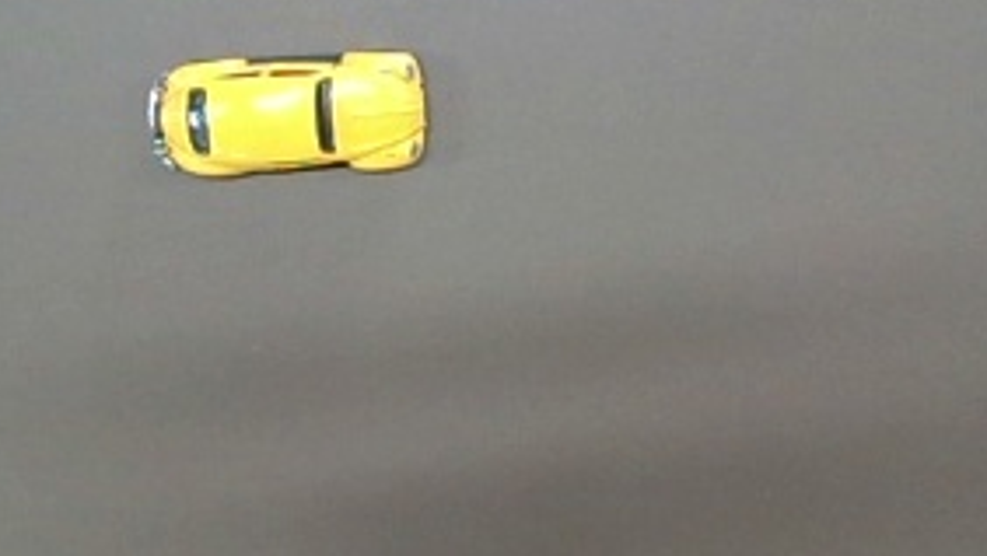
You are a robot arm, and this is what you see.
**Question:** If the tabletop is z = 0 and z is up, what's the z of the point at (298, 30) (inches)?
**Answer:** 0.0

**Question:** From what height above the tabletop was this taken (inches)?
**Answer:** 22.2

